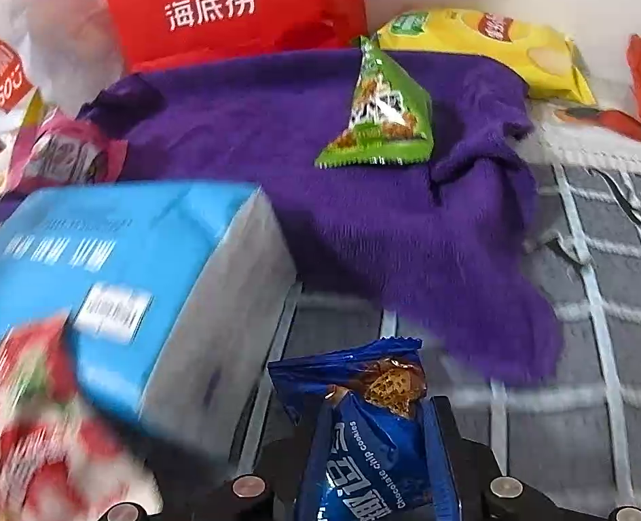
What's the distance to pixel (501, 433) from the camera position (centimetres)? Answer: 12.1 cm
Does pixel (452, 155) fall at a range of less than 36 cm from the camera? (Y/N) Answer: Y
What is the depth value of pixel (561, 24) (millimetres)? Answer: 315 mm
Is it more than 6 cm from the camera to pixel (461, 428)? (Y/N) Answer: Y
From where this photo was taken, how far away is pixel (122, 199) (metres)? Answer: 0.151 m
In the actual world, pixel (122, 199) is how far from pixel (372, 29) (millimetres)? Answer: 343 mm
